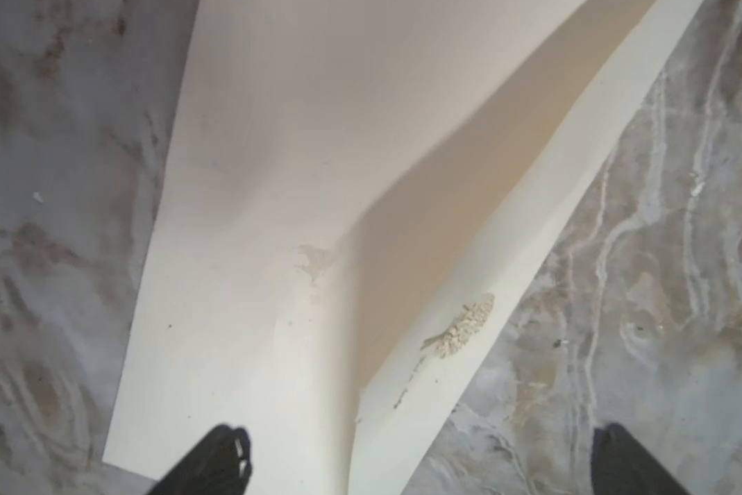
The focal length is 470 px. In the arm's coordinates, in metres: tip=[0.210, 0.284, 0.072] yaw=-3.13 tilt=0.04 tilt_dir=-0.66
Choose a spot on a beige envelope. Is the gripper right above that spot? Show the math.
Beige envelope: at (442, 24)
Where the gripper would land: (428, 330)
Offset right in the image: about 0.002 m
Offset up in the image: about 0.070 m
Image right, in the arm's axes = (cos(yaw), sin(yaw)) = (cos(-3.13), sin(-3.13)) = (-1.000, -0.012)
Image up, in the arm's axes = (-sin(yaw), cos(yaw)) = (0.012, -1.000)
Move = offset right * image right + offset up * image up = 0.002 * (-1.000, -0.012) + 0.070 * (0.012, -1.000) = (-0.001, -0.070) m
Target = tip + move = (0.210, 0.284) + (-0.001, -0.070) = (0.209, 0.214) m
Length of the move = sqrt((-0.001)^2 + (-0.070)^2) = 0.070 m
Lined up (within 0.02 m)? 0.070 >= 0.02, so no
